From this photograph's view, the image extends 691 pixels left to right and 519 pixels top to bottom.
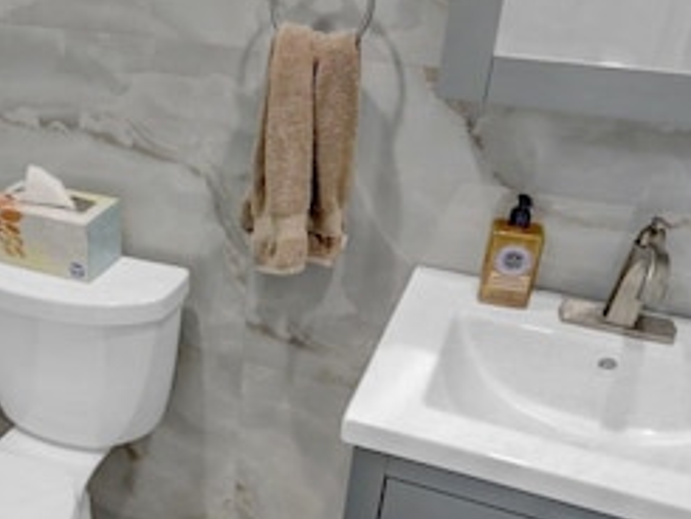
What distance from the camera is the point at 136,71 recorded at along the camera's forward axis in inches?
54.6

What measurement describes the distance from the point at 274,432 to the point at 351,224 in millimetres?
467

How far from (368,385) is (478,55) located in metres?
0.45

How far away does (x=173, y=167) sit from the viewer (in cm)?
144

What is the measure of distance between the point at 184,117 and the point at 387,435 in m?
0.67

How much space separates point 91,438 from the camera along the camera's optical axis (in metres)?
1.50

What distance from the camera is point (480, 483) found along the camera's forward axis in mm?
1040

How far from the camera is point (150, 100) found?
1403 millimetres

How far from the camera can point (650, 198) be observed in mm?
1292

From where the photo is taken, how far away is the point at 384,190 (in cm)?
138

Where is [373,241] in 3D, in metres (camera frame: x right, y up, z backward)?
(0.04, 0.03, -1.41)

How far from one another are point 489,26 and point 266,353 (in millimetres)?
698

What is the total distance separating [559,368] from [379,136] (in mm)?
437

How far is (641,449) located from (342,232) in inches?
20.5

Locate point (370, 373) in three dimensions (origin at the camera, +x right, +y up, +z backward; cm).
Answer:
(3, -15, -113)

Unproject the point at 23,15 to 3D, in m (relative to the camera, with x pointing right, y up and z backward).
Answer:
(-0.56, 0.42, -1.39)

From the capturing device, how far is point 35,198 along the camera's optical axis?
55.2 inches

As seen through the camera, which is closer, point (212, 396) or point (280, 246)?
point (280, 246)

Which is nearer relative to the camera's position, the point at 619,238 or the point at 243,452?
the point at 619,238

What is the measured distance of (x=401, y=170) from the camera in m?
1.36
